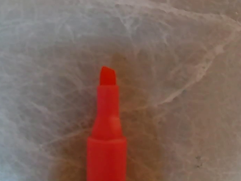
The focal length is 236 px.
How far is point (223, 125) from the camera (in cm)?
9.6
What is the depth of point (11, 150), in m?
0.091
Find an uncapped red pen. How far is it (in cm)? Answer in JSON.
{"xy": [107, 149], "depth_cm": 8.0}
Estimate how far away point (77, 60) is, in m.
0.094
